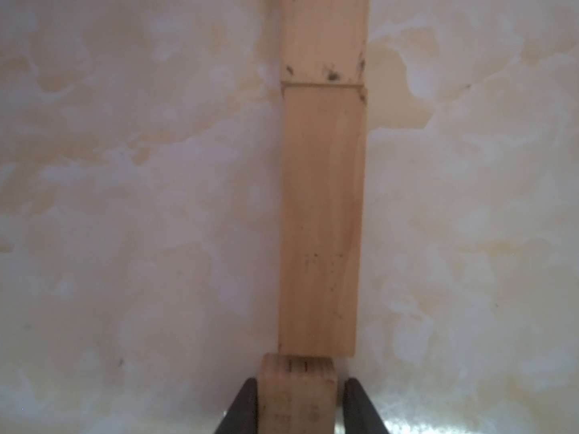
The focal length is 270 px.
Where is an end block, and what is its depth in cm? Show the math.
Location: (297, 416)
Edges: (258, 417), (335, 417)
Size in the image = 335 − 258 = 77 px
Actual size ≈ 2.3 cm
Depth = focal length × actual size ÷ size in the image = 270 × 2.3 ÷ 77 = 8.1 cm
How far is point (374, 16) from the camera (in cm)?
8.7
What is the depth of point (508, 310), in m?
0.10
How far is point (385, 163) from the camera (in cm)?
9.1
